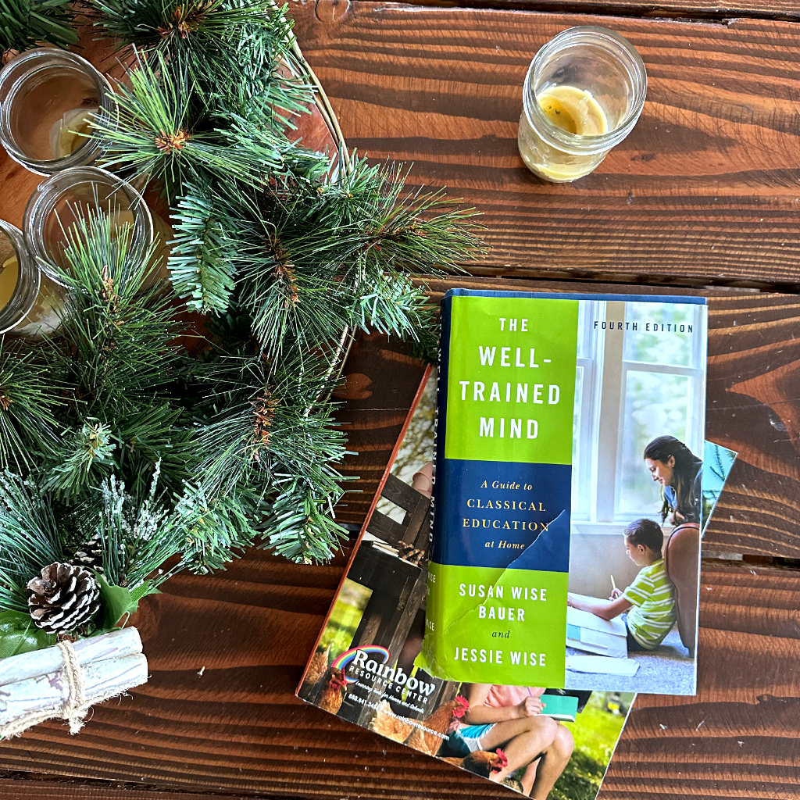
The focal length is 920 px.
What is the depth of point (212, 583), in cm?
62.1
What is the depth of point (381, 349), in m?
0.615
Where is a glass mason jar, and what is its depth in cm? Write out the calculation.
Location: (578, 101)
Endpoints: (541, 176), (613, 33)
Size in pixels = sqrt((613 - 541)^2 + (176 - 33)^2) = 160 px
Physical size ≈ 10.2 cm
Depth = focal length * physical size / size in pixels = 920 * 10.2 / 160 = 58.6 cm
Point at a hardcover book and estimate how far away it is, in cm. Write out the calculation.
Location: (566, 491)
Endpoints: (560, 687), (576, 296)
Size in pixels = sqrt((576 - 560)^2 + (687 - 296)^2) = 391 px
Physical size ≈ 25.0 cm
Depth = focal length * physical size / size in pixels = 920 * 25.0 / 391 = 58.8 cm
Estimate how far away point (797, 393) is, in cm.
61.5
